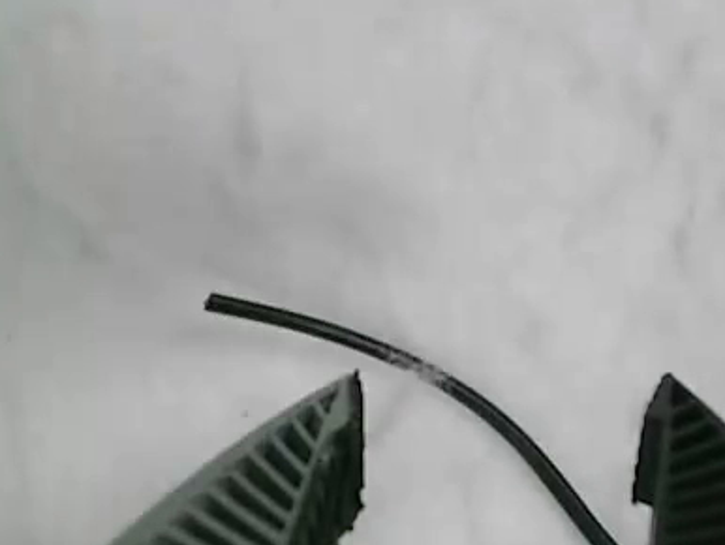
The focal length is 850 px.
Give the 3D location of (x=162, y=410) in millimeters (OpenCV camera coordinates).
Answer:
(-43, 30, 187)

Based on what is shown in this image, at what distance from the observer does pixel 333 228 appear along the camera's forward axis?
0.18m

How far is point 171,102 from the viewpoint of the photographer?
0.17 metres

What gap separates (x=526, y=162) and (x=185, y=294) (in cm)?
7.7

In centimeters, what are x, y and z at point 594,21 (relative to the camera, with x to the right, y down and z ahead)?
(4.6, -5.0, 16.8)

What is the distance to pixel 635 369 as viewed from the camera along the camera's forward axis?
0.18 metres

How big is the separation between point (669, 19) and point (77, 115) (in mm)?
121

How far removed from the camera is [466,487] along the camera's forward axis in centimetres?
18.8

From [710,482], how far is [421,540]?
0.327 ft

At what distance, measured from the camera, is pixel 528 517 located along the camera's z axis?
18.9 centimetres

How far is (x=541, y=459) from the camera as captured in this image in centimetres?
18.3

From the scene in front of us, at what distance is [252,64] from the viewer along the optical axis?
17.2cm

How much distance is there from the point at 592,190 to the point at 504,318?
1.27 inches

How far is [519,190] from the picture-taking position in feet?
0.57
